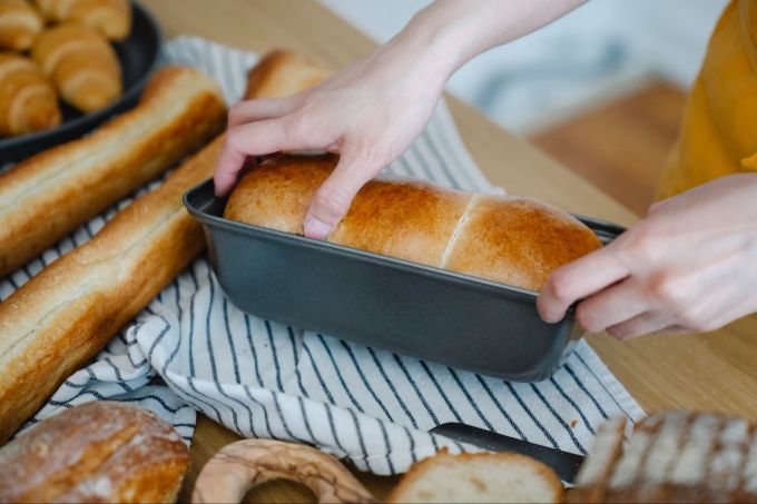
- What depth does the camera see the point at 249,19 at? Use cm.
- The point at 249,19 sits about 136.9 cm away.
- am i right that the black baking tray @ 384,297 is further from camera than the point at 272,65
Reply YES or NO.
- NO.
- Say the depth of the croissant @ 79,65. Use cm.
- I'd estimate 109.4 cm.
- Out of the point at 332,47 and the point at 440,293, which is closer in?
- The point at 440,293 is closer to the camera.
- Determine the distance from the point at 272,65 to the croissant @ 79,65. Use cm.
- 18.0 cm
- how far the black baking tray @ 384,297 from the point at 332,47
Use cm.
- Roughly 56.3 cm.
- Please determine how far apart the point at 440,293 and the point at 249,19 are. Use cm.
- That's roughly 66.0 cm.
